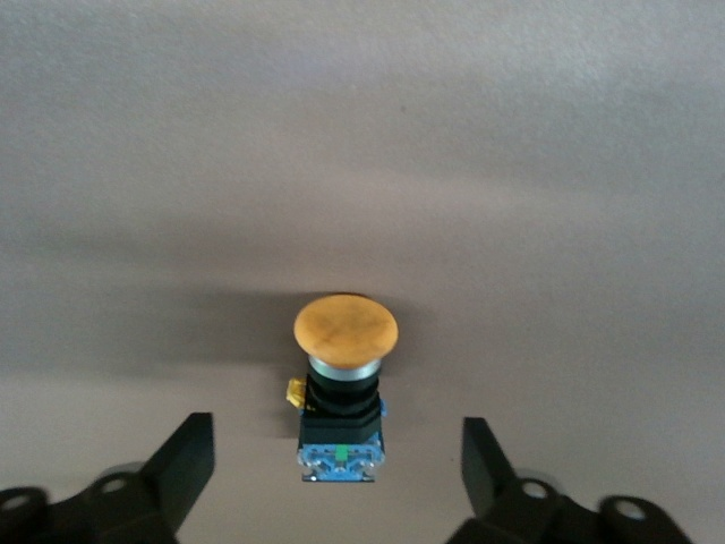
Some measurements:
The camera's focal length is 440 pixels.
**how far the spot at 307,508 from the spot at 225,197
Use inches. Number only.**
6.8

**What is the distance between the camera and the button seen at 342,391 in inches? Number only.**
6.6

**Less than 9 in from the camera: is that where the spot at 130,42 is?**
yep

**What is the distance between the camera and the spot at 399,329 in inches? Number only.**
7.4

